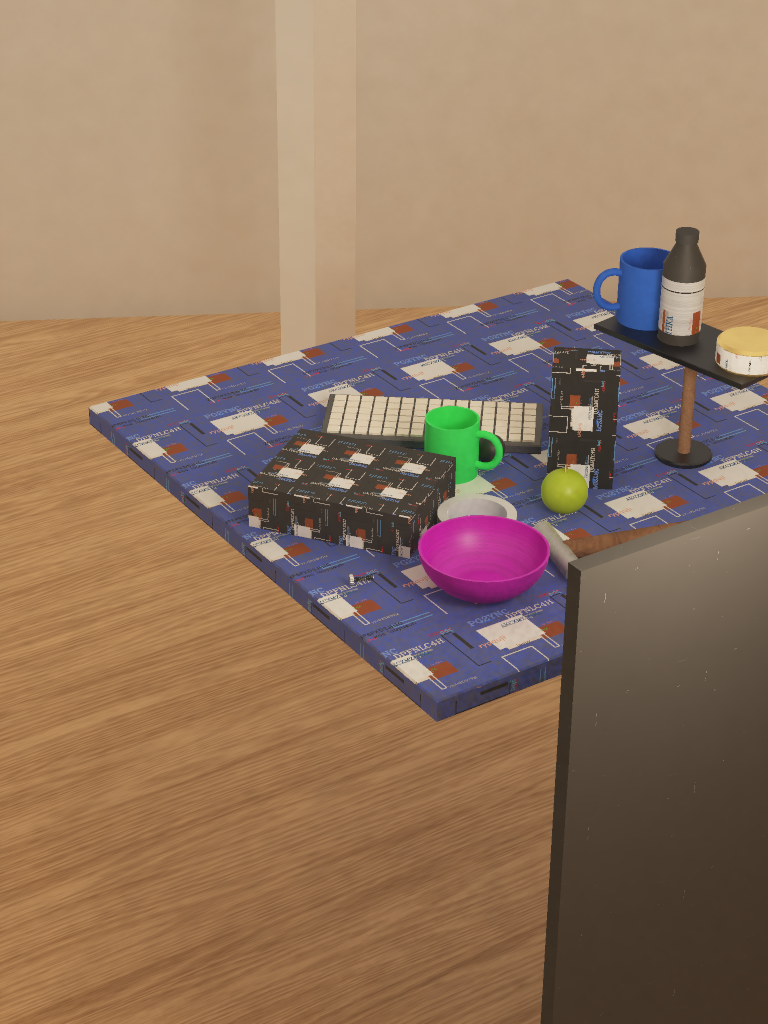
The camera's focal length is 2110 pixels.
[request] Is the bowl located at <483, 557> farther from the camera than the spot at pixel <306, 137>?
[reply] nope
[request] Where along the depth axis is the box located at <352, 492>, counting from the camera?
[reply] 8.7 feet
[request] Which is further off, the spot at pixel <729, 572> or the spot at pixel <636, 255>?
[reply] the spot at pixel <636, 255>
